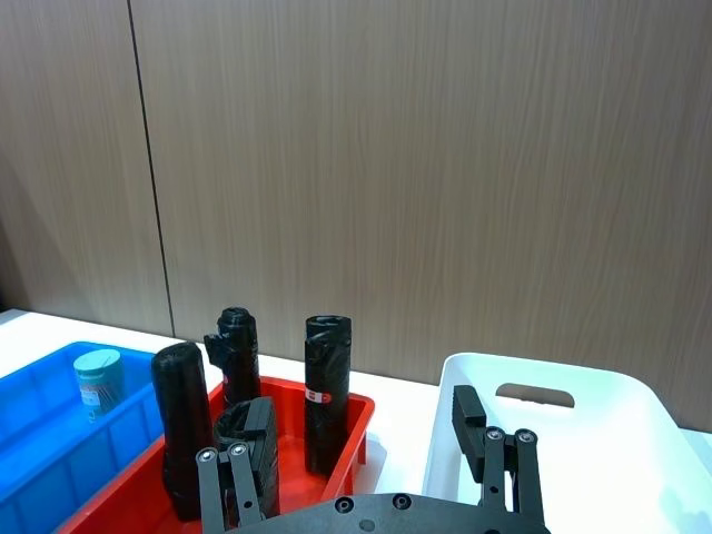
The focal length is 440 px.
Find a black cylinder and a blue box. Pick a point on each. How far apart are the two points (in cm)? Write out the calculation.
Black cylinder: pixel (327, 344), depth ≈ 41.4 cm
Blue box: pixel (58, 455), depth ≈ 37.9 cm
Offset across the image ≈ 25.1 cm
Depth offset = 41.4 - 37.9 = 3.5 cm
Distance = √(offset across the image² + depth offset²) = √(25.1² + 3.5²) = 25.3 cm
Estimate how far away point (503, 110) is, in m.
0.48
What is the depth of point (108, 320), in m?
0.78
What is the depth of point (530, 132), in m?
0.48
